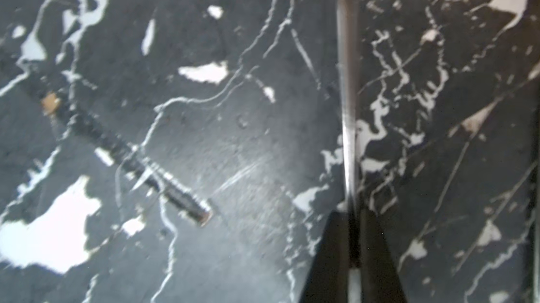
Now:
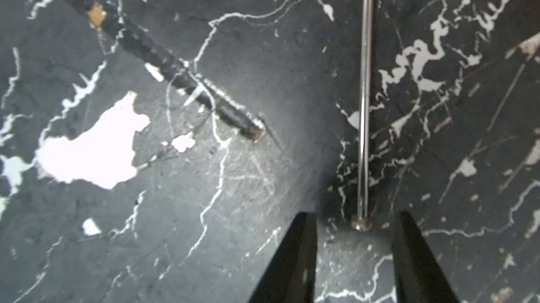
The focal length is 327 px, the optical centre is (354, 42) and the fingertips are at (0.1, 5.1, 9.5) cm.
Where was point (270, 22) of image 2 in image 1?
[213, 106]
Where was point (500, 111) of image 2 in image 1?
[447, 190]
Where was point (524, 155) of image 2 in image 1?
[475, 236]
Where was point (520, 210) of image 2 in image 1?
[475, 294]
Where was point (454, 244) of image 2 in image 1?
out of view
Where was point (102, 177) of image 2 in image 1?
[56, 261]
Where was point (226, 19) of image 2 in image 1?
[171, 104]
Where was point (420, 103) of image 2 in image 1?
[364, 183]
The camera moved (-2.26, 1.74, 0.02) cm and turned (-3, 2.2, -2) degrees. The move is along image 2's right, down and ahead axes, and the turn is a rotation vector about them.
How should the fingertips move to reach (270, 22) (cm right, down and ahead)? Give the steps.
Match in image 1: (213, 106)
Lens distortion: small
With the camera's turn undone = (213, 106) rotated by (3, -2.2, 2) degrees = (197, 84)
Shift in x = 197 − 270 = -73 px
Pixels from centre = 197 − 354 = -157 px
Depth = (focal length × move right − pixels from centre × move ahead) ÷ shift = (327 × (-2.26) − (-157) × 0.02) ÷ (-73) = (-739.02 − (-3.14)) ÷ (-73) = -735.88 ÷ (-73) = 10.1 cm
Right of the camera = (x − centre x) × depth ÷ focal length = (270 − 354) × 10.1 ÷ 327 = -2.6 cm
Down from the camera = (y − centre y) × depth ÷ focal length = (22 − 42) × 10.1 ÷ 327 = -0.6 cm
From the fingertips = (right, down, depth) − fingertips = (-2.6, -0.6, 10.1) − (0.1, 5.1, 9.5) = (-2.7, -5.7, 0.6) cm
Would the fingertips close on that exact spot? no
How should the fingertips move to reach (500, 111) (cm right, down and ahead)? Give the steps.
Match in image 1: (447, 190)
Lens distortion: small
With the camera's turn undone = (447, 190) rotated by (3, -2.2, 2) degrees = (427, 171)
Shift in x = 427 − 500 = -73 px
Pixels from centre = 427 − 354 = 73 px
Depth = (focal length × move right − pixels from centre × move ahead) ÷ shift = (327 × (-2.26) − 73 × 0.02) ÷ (-73) = (-739.02 − 1.46) ÷ (-73) = -740.48 ÷ (-73) = 10.1 cm
Right of the camera = (x − centre x) × depth ÷ focal length = (500 − 354) × 10.1 ÷ 327 = 4.5 cm
Down from the camera = (y − centre y) × depth ÷ focal length = (111 − 42) × 10.1 ÷ 327 = 2.1 cm
From the fingertips = (right, down, depth) − fingertips = (4.5, 2.1, 10.1) − (0.1, 5.1, 9.5) = (4.4, -3.0, 0.6) cm
Would the fingertips close on that exact spot? no
